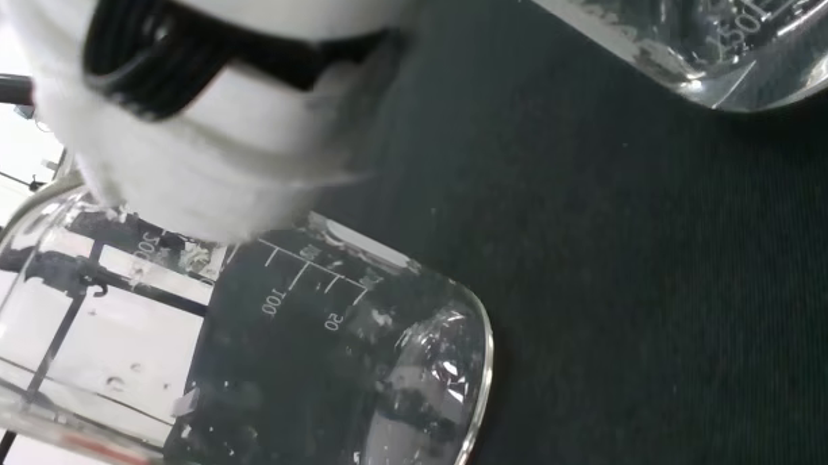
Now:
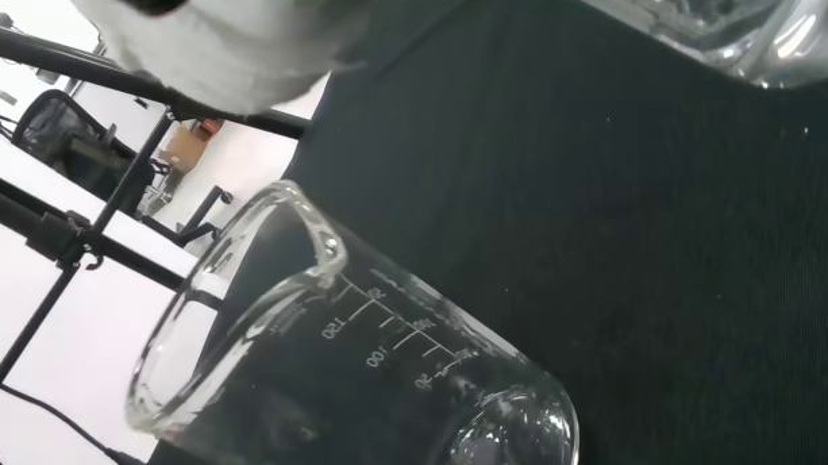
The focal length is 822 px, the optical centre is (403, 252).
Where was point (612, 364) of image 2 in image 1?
[524, 257]
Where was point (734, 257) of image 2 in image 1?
[636, 101]
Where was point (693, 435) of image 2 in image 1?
[602, 312]
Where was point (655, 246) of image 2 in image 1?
[562, 117]
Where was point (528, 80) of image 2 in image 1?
out of view
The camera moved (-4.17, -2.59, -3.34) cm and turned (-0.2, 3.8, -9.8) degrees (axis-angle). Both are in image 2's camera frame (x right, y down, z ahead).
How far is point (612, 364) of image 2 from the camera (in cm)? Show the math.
In image 1: (524, 257)
Lens distortion: small
Without the rotation = (524, 257) rotated by (0.2, -3.8, 9.8) degrees = (467, 270)
Shift in x = 467 - 612 = -145 px
Pixels from centre = 467 - 403 = 64 px
Depth = (focal length * move right - pixels from centre * move ahead) / shift = (822 * (-4.17) - 64 * (-3.34)) / (-145) = (-3427.74 - (-213.76)) / (-145) = -3213.98 / (-145) = 22.2 cm
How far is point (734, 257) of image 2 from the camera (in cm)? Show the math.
In image 1: (636, 101)
Lens distortion: small
Without the rotation = (636, 101) rotated by (0.2, -3.8, 9.8) degrees = (600, 137)
Shift in x = 600 - 734 = -134 px
Pixels from centre = 600 - 403 = 197 px
Depth = (focal length * move right - pixels from centre * move ahead) / shift = (822 * (-4.17) - 197 * (-3.34)) / (-134) = (-3427.74 - (-657.98)) / (-134) = -2769.76 / (-134) = 20.7 cm
